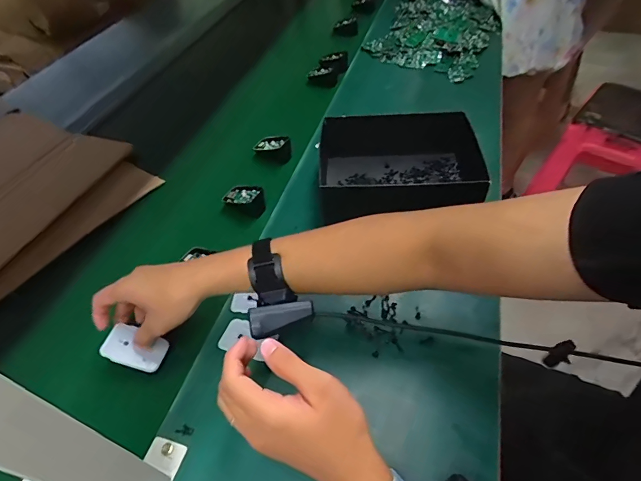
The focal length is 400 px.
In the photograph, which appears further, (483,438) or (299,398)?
(483,438)

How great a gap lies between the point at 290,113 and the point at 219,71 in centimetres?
31.3

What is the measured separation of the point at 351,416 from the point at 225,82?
1522 mm

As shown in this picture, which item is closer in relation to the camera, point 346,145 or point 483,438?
point 483,438

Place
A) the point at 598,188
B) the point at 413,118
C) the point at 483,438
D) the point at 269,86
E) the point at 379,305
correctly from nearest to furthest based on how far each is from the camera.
the point at 598,188 → the point at 483,438 → the point at 379,305 → the point at 413,118 → the point at 269,86

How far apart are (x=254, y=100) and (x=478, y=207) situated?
4.543ft

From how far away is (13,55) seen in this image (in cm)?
192.6

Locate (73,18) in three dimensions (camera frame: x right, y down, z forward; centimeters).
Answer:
(-114.8, -103.2, 185.0)

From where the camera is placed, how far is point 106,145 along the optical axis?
2.663ft

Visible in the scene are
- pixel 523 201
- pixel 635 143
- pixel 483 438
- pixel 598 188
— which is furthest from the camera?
pixel 635 143

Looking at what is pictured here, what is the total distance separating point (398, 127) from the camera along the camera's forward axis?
0.673 m

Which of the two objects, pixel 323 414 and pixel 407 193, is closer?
pixel 323 414

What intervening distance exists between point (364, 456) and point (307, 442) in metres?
0.048

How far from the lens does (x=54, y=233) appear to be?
71.6 cm

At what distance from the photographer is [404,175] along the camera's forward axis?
2.209ft

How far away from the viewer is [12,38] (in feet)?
6.158

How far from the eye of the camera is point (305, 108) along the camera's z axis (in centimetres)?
152.6

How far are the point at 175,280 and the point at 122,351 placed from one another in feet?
0.402

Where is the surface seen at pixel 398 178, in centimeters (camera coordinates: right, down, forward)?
(13.1, -10.4, 67.0)

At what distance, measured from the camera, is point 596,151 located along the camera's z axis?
1277 mm

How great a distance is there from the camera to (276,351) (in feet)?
1.078

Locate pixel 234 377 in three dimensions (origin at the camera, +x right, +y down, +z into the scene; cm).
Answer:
(-6.8, 10.8, 31.4)

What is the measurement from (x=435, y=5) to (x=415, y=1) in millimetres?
93
